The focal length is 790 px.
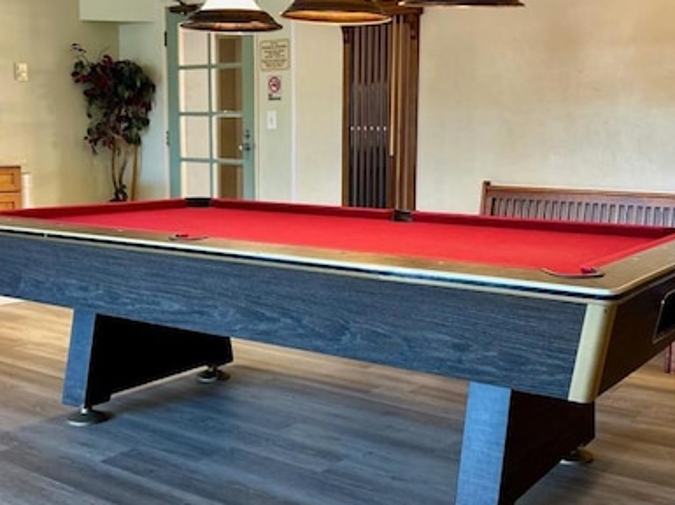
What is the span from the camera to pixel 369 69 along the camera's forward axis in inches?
203

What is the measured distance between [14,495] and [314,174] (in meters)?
3.43

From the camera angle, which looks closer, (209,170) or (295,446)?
(295,446)

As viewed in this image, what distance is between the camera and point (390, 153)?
5.09 meters

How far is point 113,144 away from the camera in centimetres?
656

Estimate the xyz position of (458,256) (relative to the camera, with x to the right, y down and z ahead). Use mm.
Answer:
(337, 12, 2195)

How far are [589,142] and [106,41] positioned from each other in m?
4.11

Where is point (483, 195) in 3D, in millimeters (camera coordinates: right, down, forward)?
(852, -333, 4600)

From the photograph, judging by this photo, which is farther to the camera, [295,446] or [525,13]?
[525,13]

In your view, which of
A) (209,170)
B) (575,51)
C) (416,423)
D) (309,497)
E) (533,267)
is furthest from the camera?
(209,170)

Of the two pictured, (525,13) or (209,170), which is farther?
(209,170)

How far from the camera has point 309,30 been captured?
5.40m

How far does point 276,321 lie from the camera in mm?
2122

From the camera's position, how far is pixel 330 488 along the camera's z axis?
8.15 ft

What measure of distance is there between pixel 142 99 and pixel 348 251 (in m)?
4.77

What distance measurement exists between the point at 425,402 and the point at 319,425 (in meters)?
0.52

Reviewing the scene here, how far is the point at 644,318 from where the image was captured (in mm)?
1880

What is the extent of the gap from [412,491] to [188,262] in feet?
3.24

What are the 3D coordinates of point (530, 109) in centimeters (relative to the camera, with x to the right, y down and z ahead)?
(111, -82, 451)

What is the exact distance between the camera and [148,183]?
6638 mm

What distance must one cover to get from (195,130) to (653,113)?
11.6ft

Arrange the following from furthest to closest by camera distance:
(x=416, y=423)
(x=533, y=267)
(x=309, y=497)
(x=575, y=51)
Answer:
(x=575, y=51)
(x=416, y=423)
(x=309, y=497)
(x=533, y=267)

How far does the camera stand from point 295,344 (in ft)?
6.92
